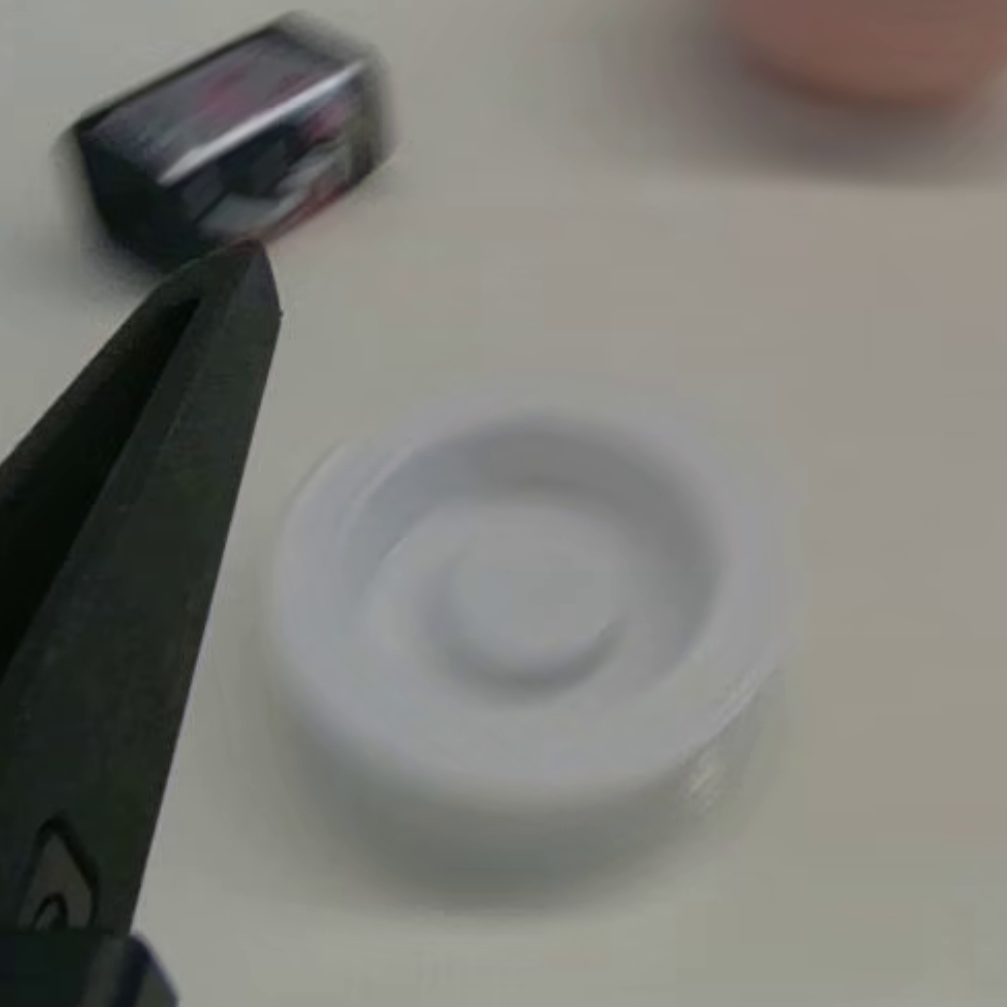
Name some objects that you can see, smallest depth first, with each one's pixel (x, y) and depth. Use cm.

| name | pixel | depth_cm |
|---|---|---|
| white round plastic lid | [540, 611] | 27.8 |
| small black object | [242, 141] | 35.8 |

